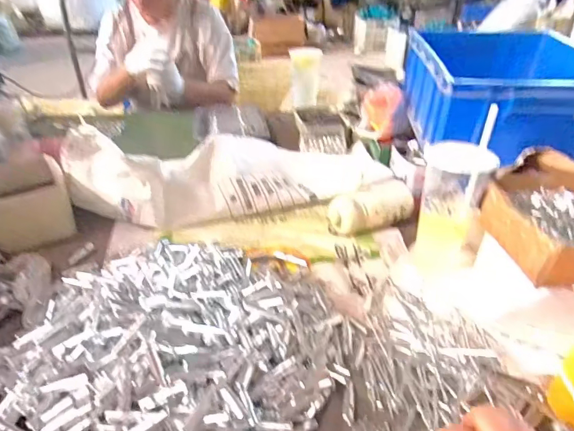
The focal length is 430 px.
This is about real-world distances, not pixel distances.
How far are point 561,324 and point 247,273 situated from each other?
39.2 cm

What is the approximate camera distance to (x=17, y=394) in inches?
17.04

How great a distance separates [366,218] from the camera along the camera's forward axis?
718mm

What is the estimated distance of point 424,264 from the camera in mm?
657

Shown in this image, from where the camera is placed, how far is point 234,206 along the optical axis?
77.2 cm

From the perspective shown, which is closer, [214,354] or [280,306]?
[214,354]

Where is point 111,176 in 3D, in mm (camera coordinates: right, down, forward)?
(-290, -63, 697)

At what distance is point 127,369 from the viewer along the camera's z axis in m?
0.406

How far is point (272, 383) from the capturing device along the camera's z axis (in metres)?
0.435

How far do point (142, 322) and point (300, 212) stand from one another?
40.6 cm

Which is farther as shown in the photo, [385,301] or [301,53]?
[301,53]

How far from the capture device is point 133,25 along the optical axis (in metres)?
1.437

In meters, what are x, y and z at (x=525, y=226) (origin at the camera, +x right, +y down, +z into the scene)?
(0.262, 0.013, 0.484)

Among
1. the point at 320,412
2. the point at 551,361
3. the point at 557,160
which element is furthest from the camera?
the point at 557,160

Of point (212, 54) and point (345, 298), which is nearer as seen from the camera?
point (345, 298)

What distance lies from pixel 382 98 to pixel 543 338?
61.4cm

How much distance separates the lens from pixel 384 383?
466 millimetres

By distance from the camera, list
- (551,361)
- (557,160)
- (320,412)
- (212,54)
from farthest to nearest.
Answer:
(212,54) > (557,160) > (551,361) > (320,412)

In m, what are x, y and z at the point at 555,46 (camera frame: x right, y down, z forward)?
(0.572, -0.358, 0.970)

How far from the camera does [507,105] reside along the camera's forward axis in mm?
685

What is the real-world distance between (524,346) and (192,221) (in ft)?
1.745

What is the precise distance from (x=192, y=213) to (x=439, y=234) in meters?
0.409

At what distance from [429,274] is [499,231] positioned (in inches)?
5.06
